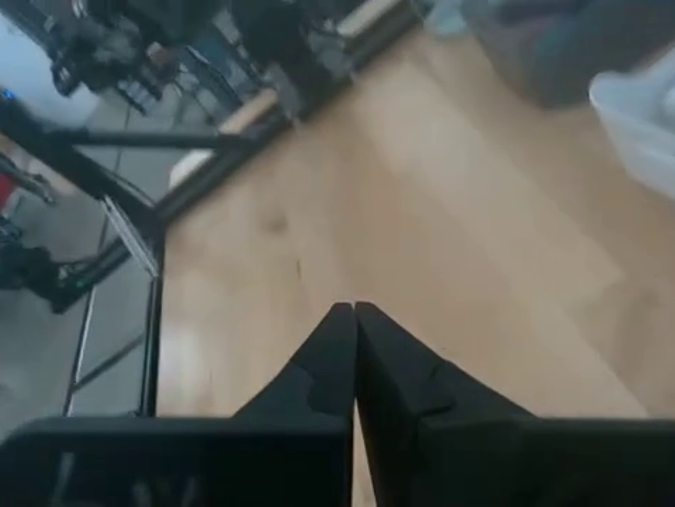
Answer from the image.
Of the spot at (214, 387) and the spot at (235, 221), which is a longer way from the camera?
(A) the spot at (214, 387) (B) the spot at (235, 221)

(B) the spot at (235, 221)

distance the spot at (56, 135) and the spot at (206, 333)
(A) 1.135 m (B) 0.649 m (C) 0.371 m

(C) 0.371 m

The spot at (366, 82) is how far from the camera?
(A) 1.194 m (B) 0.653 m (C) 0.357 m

(B) 0.653 m

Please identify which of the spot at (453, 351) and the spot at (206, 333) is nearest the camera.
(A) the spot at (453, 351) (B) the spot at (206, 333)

(A) the spot at (453, 351)

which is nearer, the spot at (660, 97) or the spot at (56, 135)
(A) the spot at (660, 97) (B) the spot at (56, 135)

(A) the spot at (660, 97)

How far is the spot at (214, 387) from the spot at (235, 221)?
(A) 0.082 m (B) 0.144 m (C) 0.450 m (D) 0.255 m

(D) 0.255 m

